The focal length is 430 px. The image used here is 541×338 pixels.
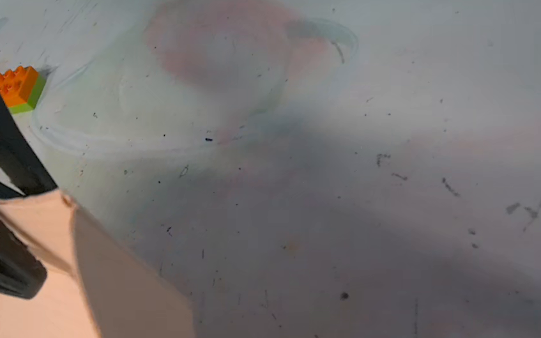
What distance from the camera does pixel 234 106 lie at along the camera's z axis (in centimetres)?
27.0

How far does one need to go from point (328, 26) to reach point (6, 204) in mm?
219

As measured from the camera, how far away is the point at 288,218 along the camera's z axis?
0.217 meters

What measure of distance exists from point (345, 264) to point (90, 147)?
0.665 ft

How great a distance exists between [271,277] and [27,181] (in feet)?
0.391

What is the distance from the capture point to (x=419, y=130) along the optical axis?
0.720ft

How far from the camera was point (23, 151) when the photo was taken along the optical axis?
4.62 inches

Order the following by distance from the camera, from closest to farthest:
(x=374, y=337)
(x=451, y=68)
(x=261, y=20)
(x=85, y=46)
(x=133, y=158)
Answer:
(x=374, y=337), (x=451, y=68), (x=133, y=158), (x=261, y=20), (x=85, y=46)

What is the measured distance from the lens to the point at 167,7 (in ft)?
1.171

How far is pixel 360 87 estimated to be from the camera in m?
0.244

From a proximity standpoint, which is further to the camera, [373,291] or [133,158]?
[133,158]

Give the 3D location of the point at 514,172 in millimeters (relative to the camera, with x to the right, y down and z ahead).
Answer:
(92, 3, 195)

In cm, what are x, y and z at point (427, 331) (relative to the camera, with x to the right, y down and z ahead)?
(5.6, 5.8, 17.3)

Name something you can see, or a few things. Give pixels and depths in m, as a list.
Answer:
- small orange-and-green toy brick (21, 85): 0.353 m

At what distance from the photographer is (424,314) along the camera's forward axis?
0.577 feet

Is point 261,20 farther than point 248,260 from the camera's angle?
Yes

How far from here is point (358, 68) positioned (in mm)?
252
